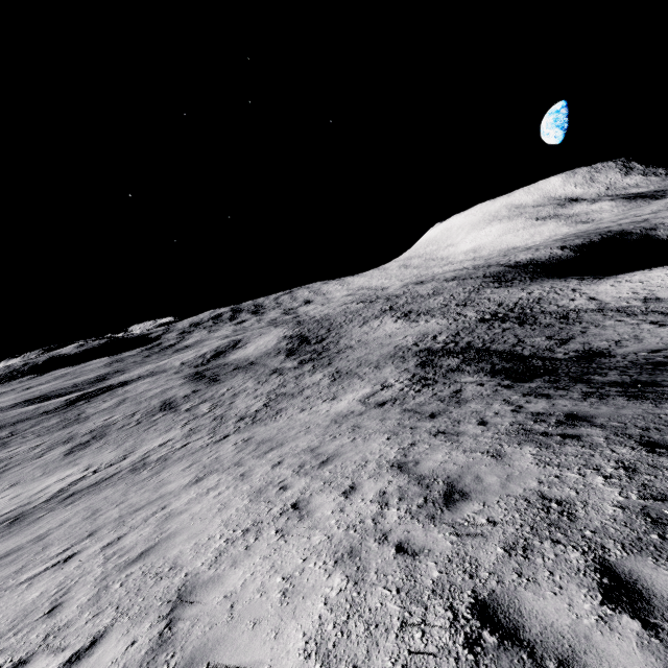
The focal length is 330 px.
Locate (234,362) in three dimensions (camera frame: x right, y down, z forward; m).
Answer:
(-15.86, 4.57, 53.16)

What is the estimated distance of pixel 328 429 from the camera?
12.7m

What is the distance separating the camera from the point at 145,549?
657 centimetres

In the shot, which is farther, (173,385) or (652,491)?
(173,385)

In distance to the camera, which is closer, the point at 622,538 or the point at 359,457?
the point at 622,538

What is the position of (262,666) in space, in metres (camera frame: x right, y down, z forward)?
(-0.64, 2.95, 2.97)

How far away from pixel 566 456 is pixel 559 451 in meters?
0.26

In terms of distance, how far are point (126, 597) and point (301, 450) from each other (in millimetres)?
5970

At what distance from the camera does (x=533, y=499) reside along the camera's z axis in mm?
4281

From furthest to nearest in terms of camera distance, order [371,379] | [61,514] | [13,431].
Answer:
[13,431], [371,379], [61,514]

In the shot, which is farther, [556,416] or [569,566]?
[556,416]

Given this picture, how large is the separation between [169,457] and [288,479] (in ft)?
37.3

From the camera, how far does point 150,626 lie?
4113 millimetres

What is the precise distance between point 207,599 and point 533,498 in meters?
4.38

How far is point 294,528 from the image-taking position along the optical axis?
532 cm

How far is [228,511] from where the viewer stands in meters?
7.07

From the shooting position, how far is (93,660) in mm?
3875

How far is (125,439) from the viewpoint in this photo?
2483 centimetres

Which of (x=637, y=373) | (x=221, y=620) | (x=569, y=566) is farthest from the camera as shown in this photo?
(x=637, y=373)

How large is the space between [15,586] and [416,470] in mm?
8749

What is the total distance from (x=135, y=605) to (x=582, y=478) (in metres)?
6.43

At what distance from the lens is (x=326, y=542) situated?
4.62m

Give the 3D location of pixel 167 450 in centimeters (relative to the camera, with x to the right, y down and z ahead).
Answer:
(-920, 643, 1845)
